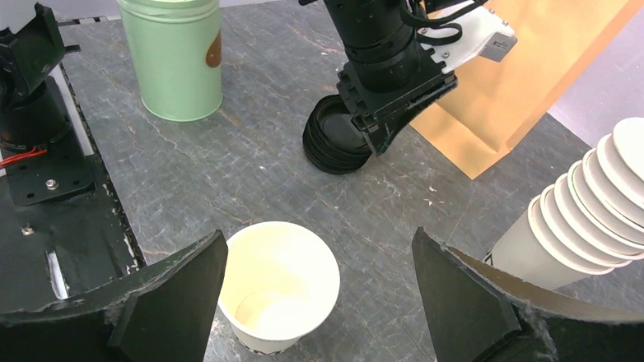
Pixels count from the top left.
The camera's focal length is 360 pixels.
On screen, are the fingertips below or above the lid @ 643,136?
The fingertips appear below the lid @ 643,136 in the picture.
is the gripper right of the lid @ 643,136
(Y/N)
N
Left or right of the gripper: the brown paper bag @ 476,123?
With the gripper as reference, the brown paper bag @ 476,123 sits to the right.
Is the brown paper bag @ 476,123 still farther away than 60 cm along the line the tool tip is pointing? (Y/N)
N
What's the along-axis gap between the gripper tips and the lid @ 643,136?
Looking down the gripper's axis, the fingertips are behind the lid @ 643,136 by 0.120 m.
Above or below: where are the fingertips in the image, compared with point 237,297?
The fingertips appear above point 237,297 in the image.
